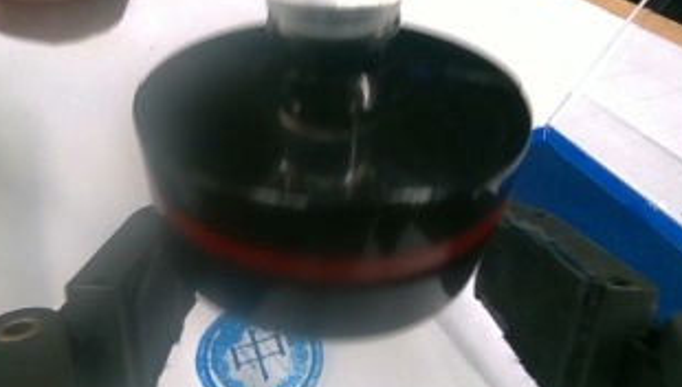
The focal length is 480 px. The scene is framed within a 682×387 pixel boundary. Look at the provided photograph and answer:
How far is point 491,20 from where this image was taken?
0.408m

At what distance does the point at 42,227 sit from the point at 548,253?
0.198m

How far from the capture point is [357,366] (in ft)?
0.547

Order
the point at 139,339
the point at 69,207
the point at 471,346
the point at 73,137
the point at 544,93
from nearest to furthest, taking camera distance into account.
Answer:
1. the point at 139,339
2. the point at 471,346
3. the point at 69,207
4. the point at 73,137
5. the point at 544,93

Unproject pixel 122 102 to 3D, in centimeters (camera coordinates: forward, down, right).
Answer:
(26.9, -5.3, -12.7)

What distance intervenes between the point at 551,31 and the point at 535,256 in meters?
0.369

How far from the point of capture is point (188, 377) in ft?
0.510

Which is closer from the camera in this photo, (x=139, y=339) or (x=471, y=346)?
(x=139, y=339)

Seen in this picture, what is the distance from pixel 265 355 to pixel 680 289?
160mm

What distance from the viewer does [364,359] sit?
0.169 meters

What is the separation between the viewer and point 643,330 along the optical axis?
7.4cm

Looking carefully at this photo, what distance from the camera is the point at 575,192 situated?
229 millimetres

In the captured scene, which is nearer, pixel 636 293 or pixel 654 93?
pixel 636 293

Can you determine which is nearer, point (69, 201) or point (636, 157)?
point (69, 201)

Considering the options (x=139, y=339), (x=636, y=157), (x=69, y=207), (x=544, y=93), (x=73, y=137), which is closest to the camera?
(x=139, y=339)

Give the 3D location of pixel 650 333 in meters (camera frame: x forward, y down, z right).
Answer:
(0.075, 0.021, 0.046)

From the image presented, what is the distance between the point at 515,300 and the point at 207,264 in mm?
58

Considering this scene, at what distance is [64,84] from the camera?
0.276 m

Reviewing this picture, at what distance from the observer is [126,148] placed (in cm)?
24.0

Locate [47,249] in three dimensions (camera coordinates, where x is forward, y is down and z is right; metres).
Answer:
(0.187, 0.023, -0.122)

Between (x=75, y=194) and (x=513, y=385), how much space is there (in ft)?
0.655

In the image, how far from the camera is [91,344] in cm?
6.6

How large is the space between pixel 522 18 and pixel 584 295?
0.393 meters
